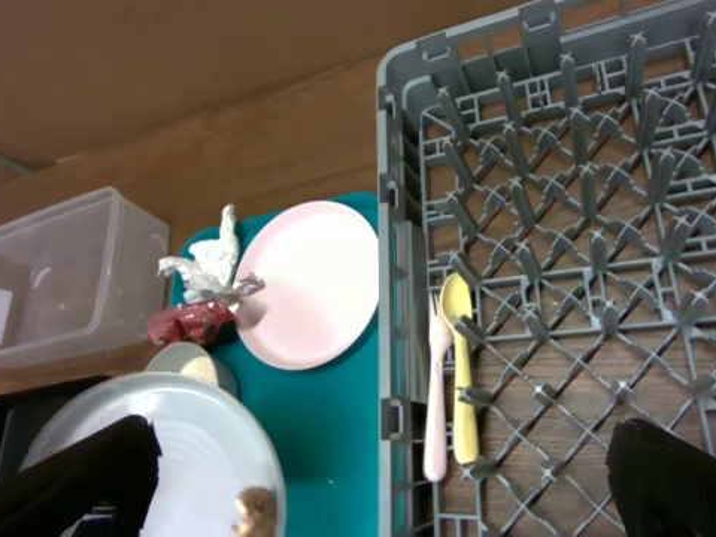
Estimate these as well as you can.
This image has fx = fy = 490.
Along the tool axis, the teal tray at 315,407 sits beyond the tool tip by 309 mm.
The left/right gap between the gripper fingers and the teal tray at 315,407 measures 69 mm left.
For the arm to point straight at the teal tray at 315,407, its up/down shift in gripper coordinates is 259 mm down.
